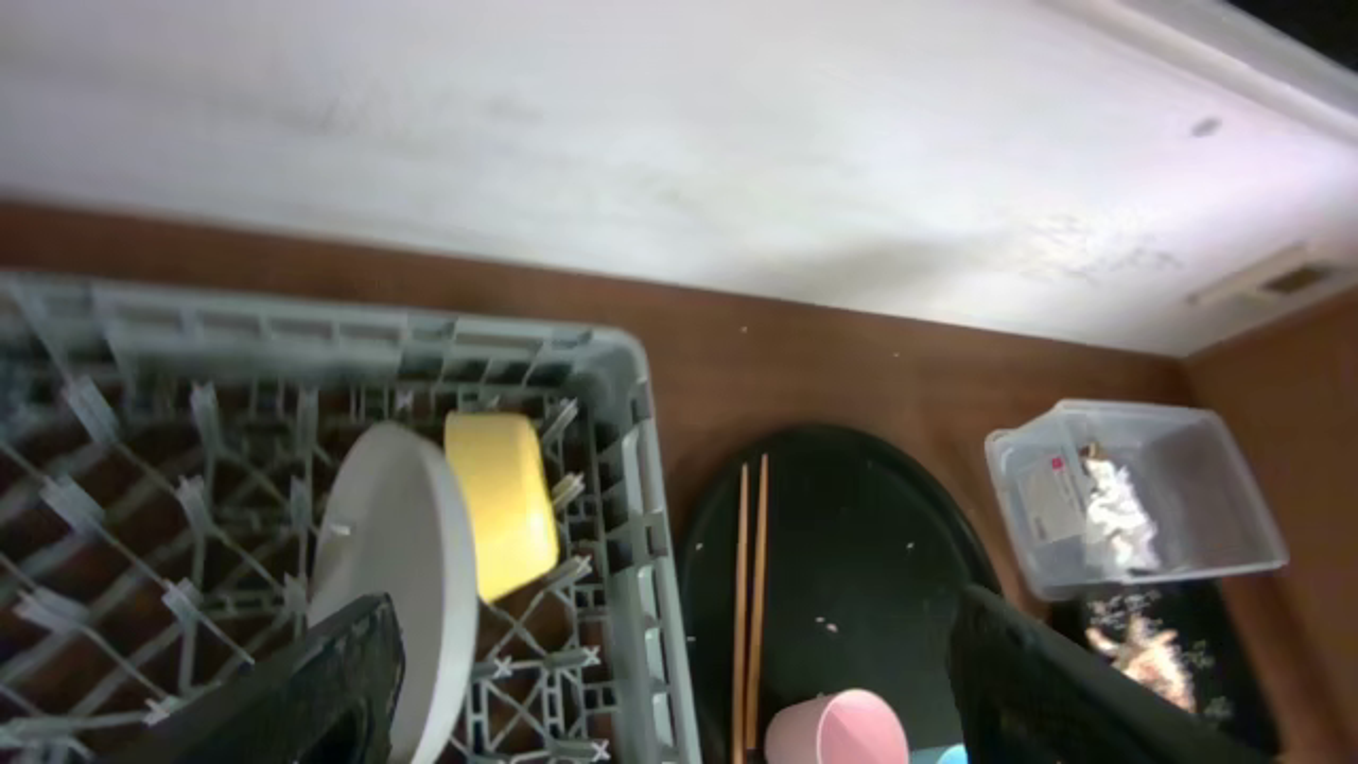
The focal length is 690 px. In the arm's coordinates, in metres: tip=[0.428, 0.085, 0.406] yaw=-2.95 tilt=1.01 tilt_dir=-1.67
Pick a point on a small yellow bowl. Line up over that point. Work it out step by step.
Small yellow bowl: pixel (493, 448)
Where the gripper would land: (434, 703)
Gap right in the picture ~ 0.016 m
Gap up in the picture ~ 0.135 m
Picture right, in the arm's axes = (cos(yaw), sin(yaw)) = (cos(-2.95), sin(-2.95)) = (-0.982, -0.190)
Picture up, in the arm's axes = (-sin(yaw), cos(yaw)) = (0.190, -0.982)
Move = gap right * picture right + gap up * picture up = 0.016 * (-0.982, -0.190) + 0.135 * (0.190, -0.982) = (0.010, -0.136) m
Target = tip + move = (0.428, 0.085) + (0.010, -0.136) = (0.438, -0.051) m
Length of the move = sqrt(0.010**2 + (-0.136)**2) = 0.136 m
Lined up to begin with (within 0.02 m)? 0.136 >= 0.02, so no
